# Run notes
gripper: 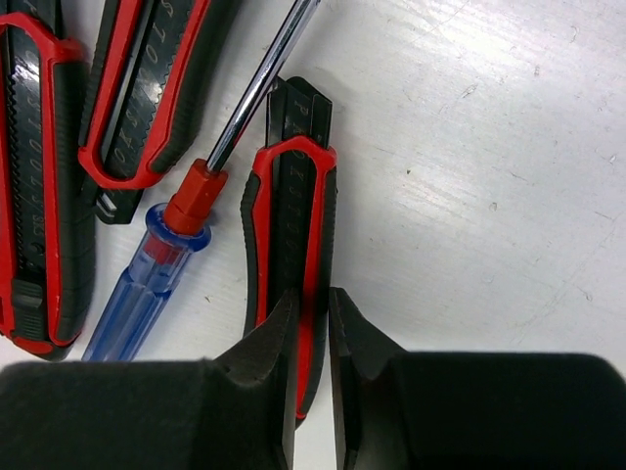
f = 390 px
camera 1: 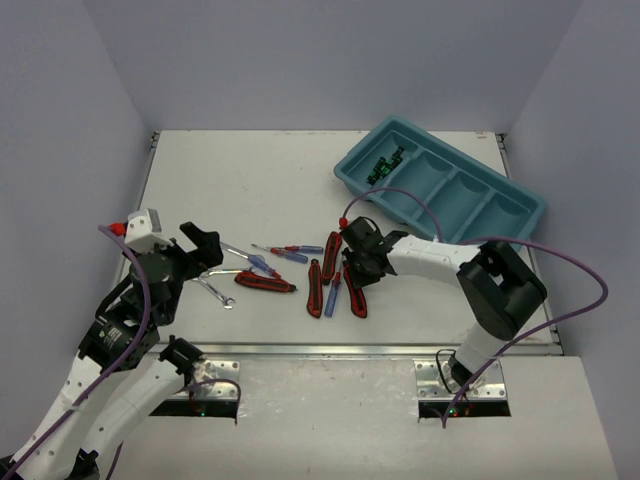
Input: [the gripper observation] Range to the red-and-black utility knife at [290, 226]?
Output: 5.2 inches
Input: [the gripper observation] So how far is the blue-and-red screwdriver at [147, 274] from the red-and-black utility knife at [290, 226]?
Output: 2.2 inches
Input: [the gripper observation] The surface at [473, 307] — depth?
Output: 6.2 inches
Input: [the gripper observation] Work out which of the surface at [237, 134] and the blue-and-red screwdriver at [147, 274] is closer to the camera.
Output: the surface at [237, 134]
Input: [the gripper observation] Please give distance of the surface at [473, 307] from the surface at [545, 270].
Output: 1.2 inches
